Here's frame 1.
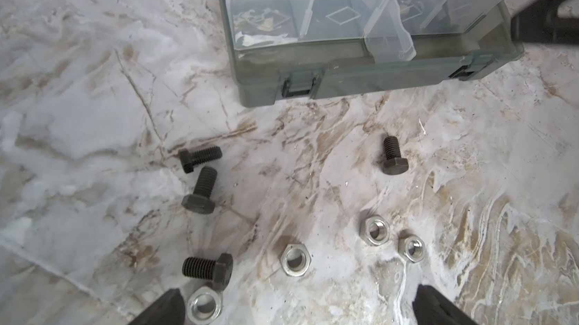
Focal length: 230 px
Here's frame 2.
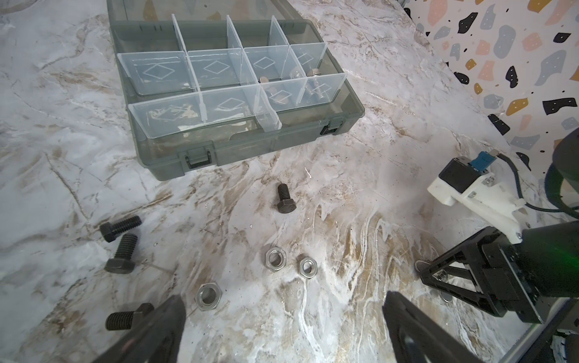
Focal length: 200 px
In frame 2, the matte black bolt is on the left.
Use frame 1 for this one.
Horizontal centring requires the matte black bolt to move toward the left.
